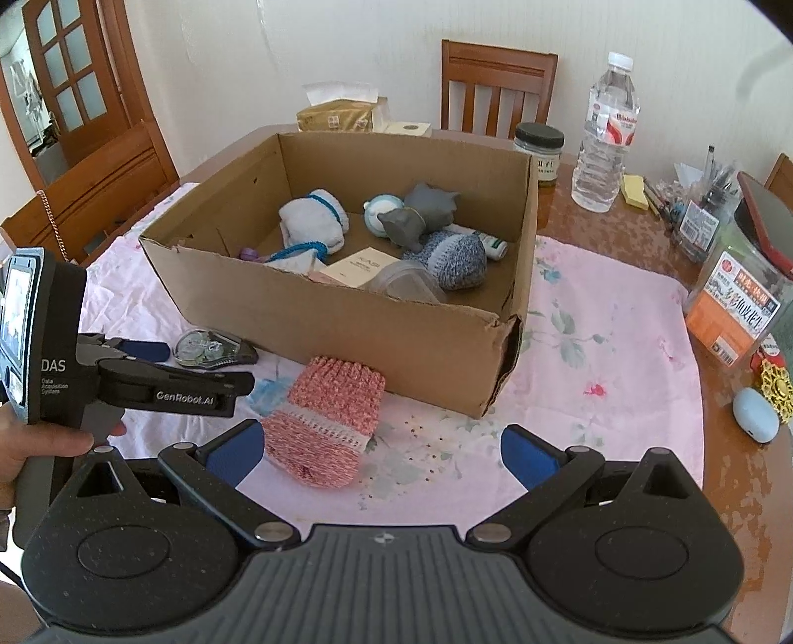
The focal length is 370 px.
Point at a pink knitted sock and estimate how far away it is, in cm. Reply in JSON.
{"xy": [317, 434], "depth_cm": 21.3}
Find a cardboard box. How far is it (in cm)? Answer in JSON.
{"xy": [452, 354], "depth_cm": 19.7}
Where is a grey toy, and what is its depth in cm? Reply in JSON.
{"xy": [427, 211], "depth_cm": 32.2}
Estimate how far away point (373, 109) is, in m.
0.489
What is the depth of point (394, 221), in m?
0.315
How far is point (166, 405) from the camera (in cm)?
17.6
